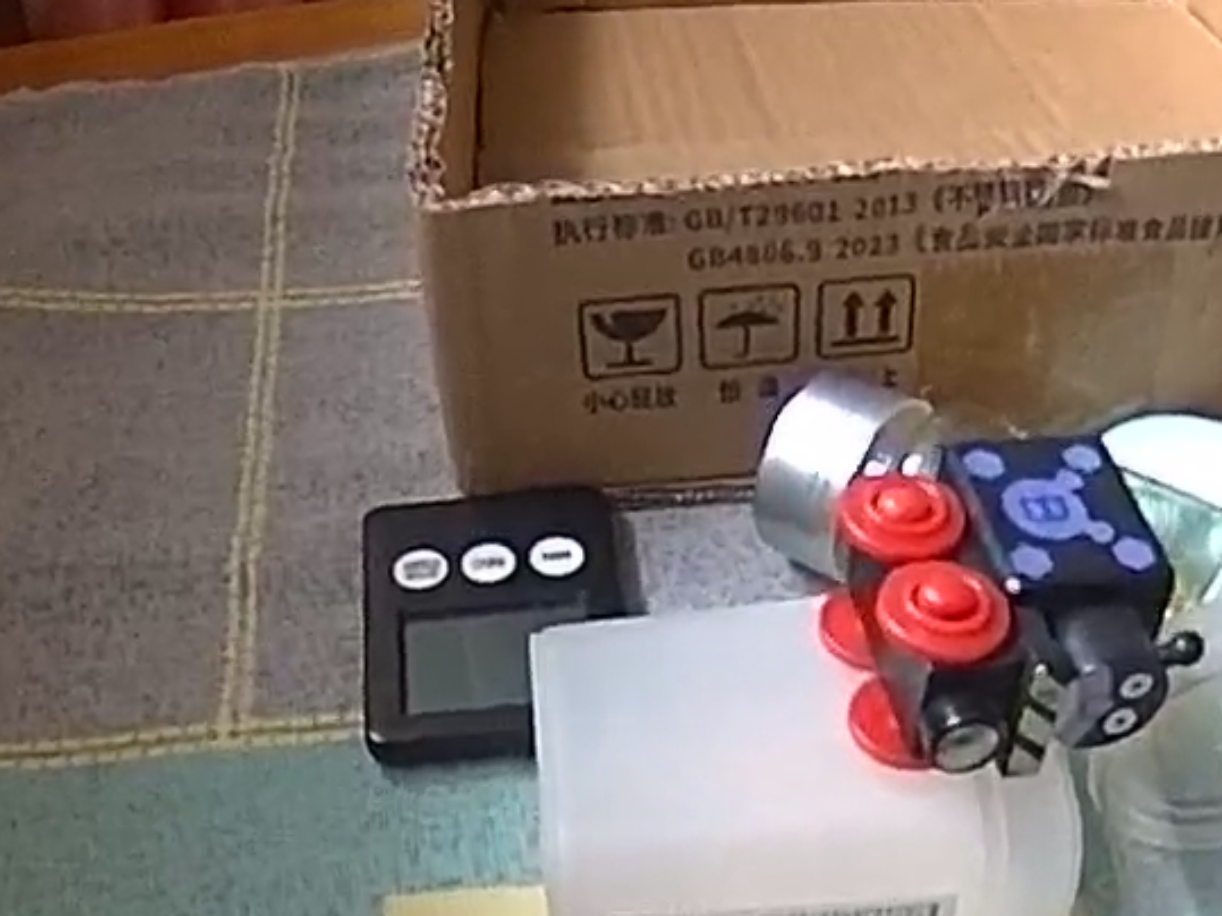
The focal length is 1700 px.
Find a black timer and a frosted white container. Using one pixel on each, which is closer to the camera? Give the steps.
Black timer: pixel (472, 581), depth ≈ 34.8 cm
Frosted white container: pixel (724, 846), depth ≈ 25.4 cm
Comparison: 25.4 < 34.8
Closer to the camera: frosted white container
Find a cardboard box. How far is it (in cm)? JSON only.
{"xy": [901, 202], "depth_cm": 32.7}
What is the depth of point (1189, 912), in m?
0.281
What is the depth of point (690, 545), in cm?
36.5
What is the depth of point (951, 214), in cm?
32.9
